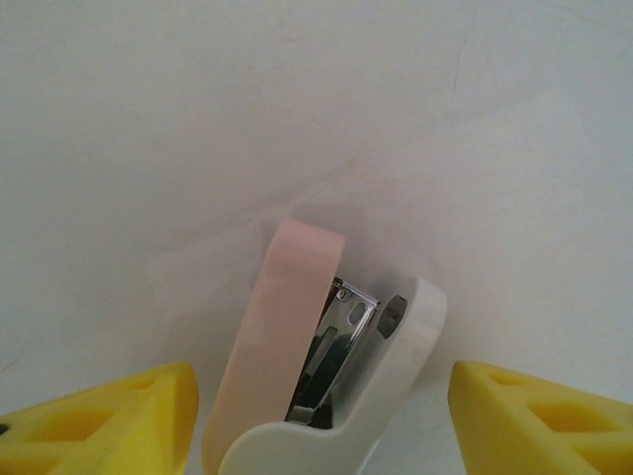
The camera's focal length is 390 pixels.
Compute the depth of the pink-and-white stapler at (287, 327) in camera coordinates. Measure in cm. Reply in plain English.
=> The camera is 8.4cm from the pink-and-white stapler at (287, 327).
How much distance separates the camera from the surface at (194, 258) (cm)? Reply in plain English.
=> I'd say 10.8cm.
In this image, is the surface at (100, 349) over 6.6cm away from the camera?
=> Yep
